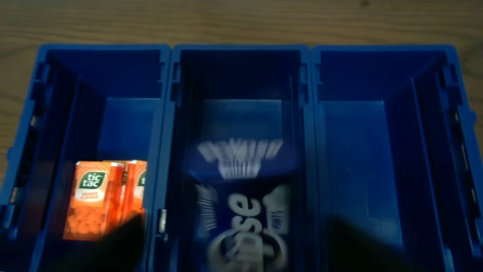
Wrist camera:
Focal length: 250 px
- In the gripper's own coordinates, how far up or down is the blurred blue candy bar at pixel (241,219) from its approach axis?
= down: 2.6 in
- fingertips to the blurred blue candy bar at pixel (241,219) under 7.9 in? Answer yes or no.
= yes
